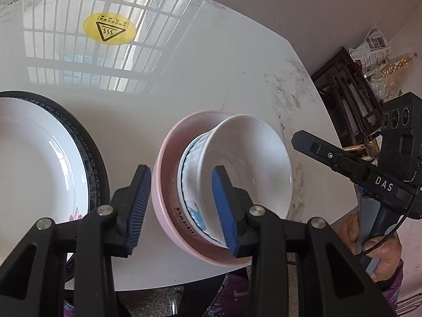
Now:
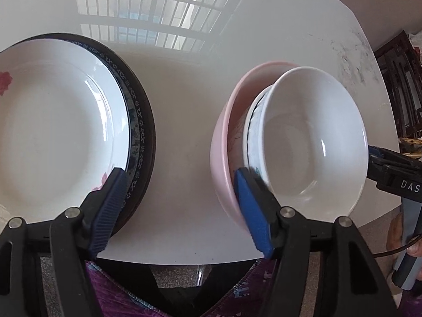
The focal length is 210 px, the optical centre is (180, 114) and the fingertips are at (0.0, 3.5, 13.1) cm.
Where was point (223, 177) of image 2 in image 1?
[164, 217]
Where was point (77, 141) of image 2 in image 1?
[43, 191]
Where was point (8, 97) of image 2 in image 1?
out of view
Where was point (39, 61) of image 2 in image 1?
[2, 117]
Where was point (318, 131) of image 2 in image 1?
[248, 167]
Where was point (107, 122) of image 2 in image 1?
[68, 173]
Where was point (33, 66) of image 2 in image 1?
out of view
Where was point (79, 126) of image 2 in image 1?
[44, 177]
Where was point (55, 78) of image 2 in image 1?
[17, 133]
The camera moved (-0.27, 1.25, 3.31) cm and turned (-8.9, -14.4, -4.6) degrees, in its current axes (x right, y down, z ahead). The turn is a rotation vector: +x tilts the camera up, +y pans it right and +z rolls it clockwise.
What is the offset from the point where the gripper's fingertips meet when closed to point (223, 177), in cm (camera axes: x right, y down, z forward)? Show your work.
In image 1: (164, 217)
Lens distortion: too large to triangulate
Depth ~ 10.9 cm
Right of the camera ~ 2.4 cm
Down from the camera ~ 3.4 cm
Offset = (right, down, depth) - fingertips = (2.4, 3.4, 10.9) - (0.0, 3.5, 13.1) = (2.4, -0.1, -2.2) cm
Between the fingers? maybe
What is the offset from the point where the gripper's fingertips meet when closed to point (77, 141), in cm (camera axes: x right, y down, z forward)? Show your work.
In image 1: (43, 191)
Lens distortion: too large to triangulate
Depth ~ 15.9 cm
Right of the camera ~ -8.6 cm
Down from the camera ~ 2.3 cm
Offset = (right, down, depth) - fingertips = (-8.6, 2.3, 15.9) - (0.0, 3.5, 13.1) = (-8.6, -1.2, 2.8) cm
Between the fingers? no
